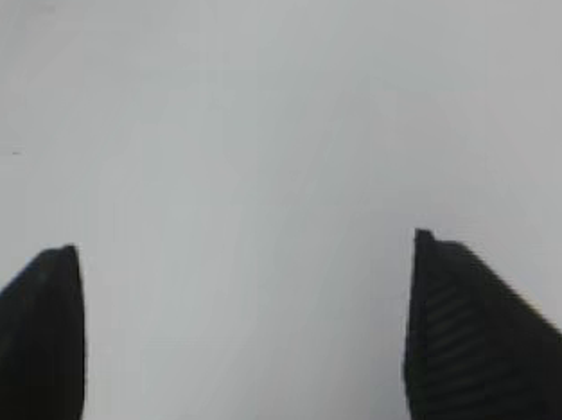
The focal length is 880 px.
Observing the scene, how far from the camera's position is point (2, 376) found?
86 mm

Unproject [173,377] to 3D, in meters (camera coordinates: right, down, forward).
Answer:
(-0.047, 0.073, 0.396)

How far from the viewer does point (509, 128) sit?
18.19 inches

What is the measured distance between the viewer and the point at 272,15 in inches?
19.67

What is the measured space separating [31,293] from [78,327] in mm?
13

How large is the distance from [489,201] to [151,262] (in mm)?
168

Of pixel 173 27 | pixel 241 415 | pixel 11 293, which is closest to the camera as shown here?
pixel 11 293

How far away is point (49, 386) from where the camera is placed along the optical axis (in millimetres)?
101

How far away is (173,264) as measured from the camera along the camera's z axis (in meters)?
0.422

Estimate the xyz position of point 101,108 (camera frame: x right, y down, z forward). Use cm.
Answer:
(-9.6, -5.4, 46.7)

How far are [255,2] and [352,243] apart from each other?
0.535 ft

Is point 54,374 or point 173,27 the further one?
point 173,27

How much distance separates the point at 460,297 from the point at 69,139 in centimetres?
38.1

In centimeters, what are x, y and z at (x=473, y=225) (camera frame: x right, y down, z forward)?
(9.3, 0.7, 43.4)

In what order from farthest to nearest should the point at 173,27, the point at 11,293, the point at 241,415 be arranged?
the point at 173,27
the point at 241,415
the point at 11,293

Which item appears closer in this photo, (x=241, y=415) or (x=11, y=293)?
(x=11, y=293)

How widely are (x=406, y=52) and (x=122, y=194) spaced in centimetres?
17.5

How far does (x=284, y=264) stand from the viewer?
42.3 centimetres

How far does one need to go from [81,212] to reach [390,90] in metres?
0.175

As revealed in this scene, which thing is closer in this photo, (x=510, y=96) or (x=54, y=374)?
(x=54, y=374)

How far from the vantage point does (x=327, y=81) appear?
1.563 feet

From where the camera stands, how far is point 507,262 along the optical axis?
16.70 inches

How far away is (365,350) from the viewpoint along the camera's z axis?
1.325 feet
